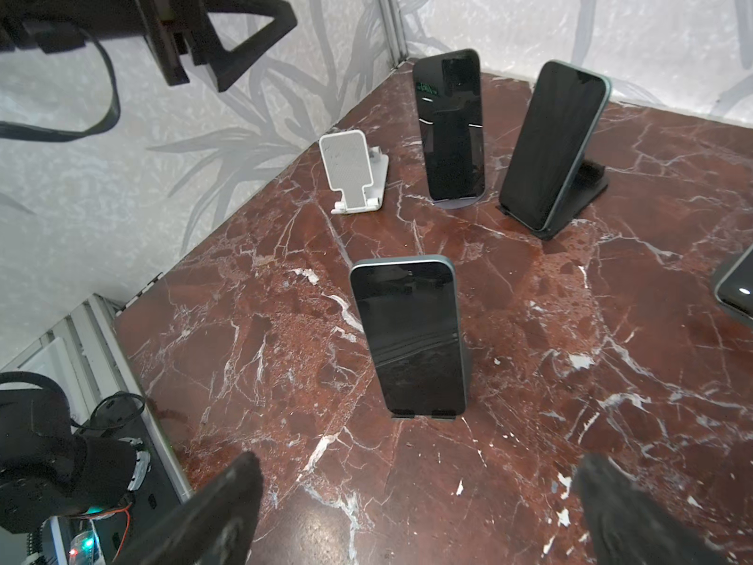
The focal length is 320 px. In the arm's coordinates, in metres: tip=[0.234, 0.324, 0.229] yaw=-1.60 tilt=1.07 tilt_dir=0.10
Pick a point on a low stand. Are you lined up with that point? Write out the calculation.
Low stand: at (442, 416)
Where the gripper would land if lowered straight down: (472, 497)
Error right in the picture: about -0.017 m
Error up in the picture: about 0.055 m
Picture right, in the arm's axes = (cos(yaw), sin(yaw)) = (cos(-1.60), sin(-1.60)) = (-0.029, -1.000)
Picture up, in the arm's axes = (-sin(yaw), cos(yaw)) = (1.000, -0.029)
Move = error right * picture right + error up * picture up = -0.017 * (-0.029, -1.000) + 0.055 * (1.000, -0.029) = (0.055, 0.015) m
Goal = tip + move = (0.234, 0.324) + (0.055, 0.015) = (0.289, 0.339) m
Distance to move = sqrt(0.055^2 + 0.015^2) = 0.057 m
Lined up (within 0.02 m)? 0.057 >= 0.02, so no
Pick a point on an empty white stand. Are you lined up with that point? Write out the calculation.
Empty white stand: at (351, 173)
Where the gripper would land if lowered straight down: (472, 497)
Error right in the picture: about -0.120 m
Error up in the picture: about 0.354 m
Picture right, in the arm's axes = (cos(yaw), sin(yaw)) = (cos(-1.60), sin(-1.60)) = (-0.029, -1.000)
Picture up, in the arm's axes = (-sin(yaw), cos(yaw)) = (1.000, -0.029)
Move = error right * picture right + error up * picture up = -0.120 * (-0.029, -1.000) + 0.354 * (1.000, -0.029) = (0.357, 0.110) m
Goal = tip + move = (0.234, 0.324) + (0.357, 0.110) = (0.591, 0.434) m
Distance to move = sqrt(0.357^2 + 0.110^2) = 0.374 m
Lined up (within 0.02 m)? 0.374 >= 0.02, so no
